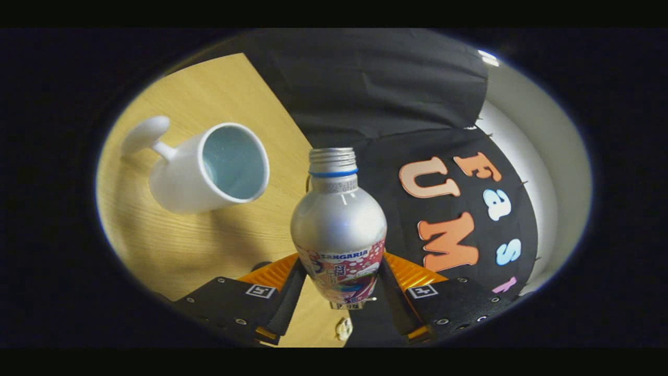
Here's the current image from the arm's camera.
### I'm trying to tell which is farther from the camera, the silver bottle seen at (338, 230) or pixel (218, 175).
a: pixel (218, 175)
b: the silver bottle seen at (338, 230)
a

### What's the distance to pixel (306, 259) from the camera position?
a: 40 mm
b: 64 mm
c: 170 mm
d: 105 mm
d

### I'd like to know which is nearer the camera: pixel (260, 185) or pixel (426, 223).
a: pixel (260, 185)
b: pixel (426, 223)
a

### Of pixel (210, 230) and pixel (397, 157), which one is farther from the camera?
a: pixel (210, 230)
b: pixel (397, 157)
b

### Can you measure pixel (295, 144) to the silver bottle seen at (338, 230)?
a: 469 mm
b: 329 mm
a

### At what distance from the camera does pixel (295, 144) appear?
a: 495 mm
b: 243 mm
a

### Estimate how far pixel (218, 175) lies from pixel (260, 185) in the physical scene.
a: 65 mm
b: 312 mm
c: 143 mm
a

